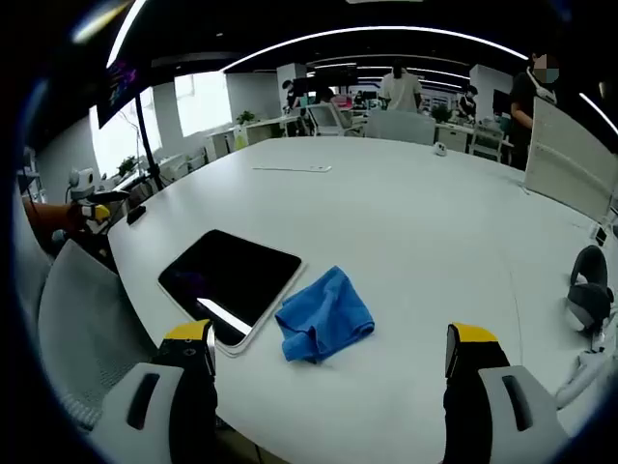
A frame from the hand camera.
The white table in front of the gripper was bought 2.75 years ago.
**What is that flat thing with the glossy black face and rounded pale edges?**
It looks like a tablet lying face up.

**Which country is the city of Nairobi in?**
Nairobi is in Kenya.

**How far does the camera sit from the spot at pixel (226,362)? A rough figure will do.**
About 168 millimeters.

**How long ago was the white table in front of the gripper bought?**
It was bought 2.75 years ago.

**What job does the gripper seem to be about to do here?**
It seems to be about to pick up the blue cloth, perhaps to wipe the tablet's screen.

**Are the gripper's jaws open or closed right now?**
Wide open

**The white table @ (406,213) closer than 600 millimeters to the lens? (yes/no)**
Yes.

